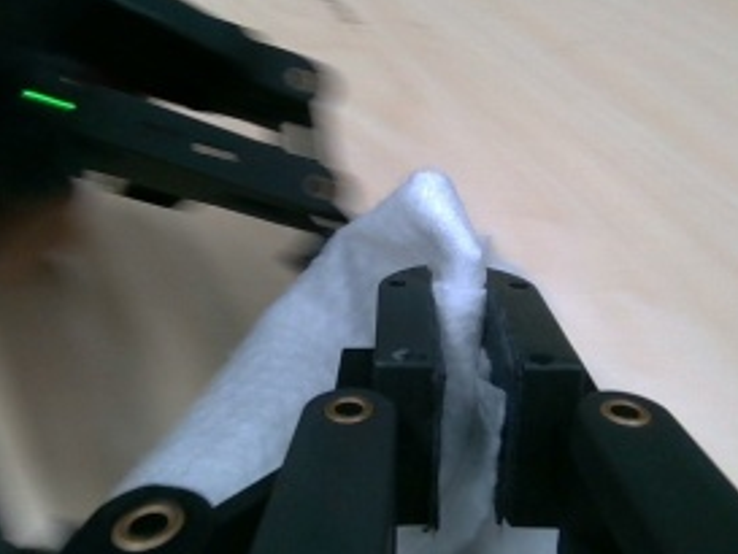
[INFO] real distance the spot at pixel (x=258, y=160) to the spot at pixel (x=463, y=290): 5 centimeters
[INFO] the spot at pixel (x=90, y=468) z distance from camera: 15 centimeters
[INFO] measured depth of the spot at pixel (x=336, y=258): 10 centimeters
[INFO] camera range to the spot at pixel (x=258, y=160): 11 centimeters
[INFO] extra camera distance the spot at pixel (x=679, y=258) compared to the spot at pixel (x=463, y=290): 9 centimeters
[INFO] distance between the spot at pixel (x=55, y=390) and the spot at pixel (x=679, y=258): 19 centimeters
